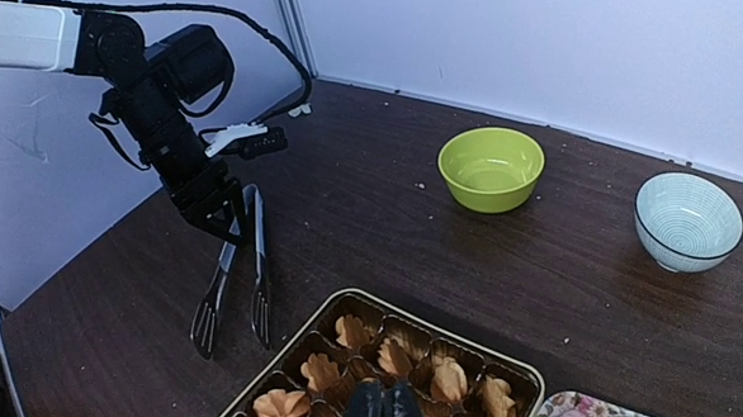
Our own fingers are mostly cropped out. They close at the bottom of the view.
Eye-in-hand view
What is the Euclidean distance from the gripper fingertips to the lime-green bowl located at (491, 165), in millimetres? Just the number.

423

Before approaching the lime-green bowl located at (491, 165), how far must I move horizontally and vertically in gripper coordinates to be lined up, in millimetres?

132 to the right, then 106 down

